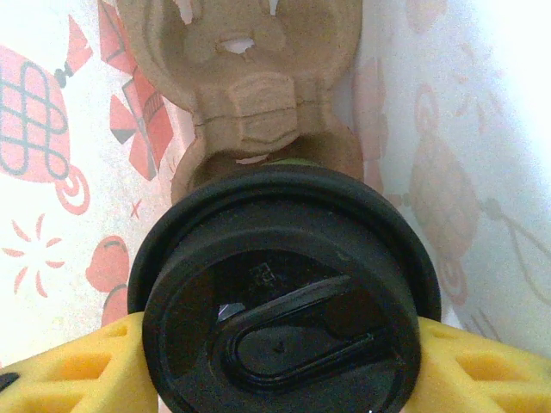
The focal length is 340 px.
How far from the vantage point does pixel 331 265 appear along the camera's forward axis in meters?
0.074

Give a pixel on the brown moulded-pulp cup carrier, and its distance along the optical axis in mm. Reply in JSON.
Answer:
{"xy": [250, 86], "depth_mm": 155}

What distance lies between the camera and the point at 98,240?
0.404 ft

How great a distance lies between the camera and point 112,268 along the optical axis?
0.427 feet

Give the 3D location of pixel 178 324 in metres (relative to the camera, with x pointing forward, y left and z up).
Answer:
(0.079, 0.023, -0.027)

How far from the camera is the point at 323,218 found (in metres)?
0.080

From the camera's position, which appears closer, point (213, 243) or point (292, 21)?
point (213, 243)

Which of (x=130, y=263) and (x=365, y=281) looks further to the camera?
(x=130, y=263)

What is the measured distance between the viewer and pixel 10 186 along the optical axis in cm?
8.7

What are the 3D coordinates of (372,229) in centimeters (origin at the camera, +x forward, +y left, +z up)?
(8.9, -2.5, -0.5)

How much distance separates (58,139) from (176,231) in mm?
52

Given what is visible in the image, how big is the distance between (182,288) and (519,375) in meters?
0.070

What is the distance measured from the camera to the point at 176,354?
8.0cm

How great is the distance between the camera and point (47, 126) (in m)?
0.101

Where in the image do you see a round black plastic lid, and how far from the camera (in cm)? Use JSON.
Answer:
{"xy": [280, 297], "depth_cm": 8.1}

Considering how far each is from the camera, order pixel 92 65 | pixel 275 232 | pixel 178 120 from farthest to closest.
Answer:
pixel 178 120
pixel 92 65
pixel 275 232

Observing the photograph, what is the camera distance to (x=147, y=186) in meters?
0.163

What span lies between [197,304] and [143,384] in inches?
0.87

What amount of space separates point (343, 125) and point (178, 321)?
13.1 centimetres
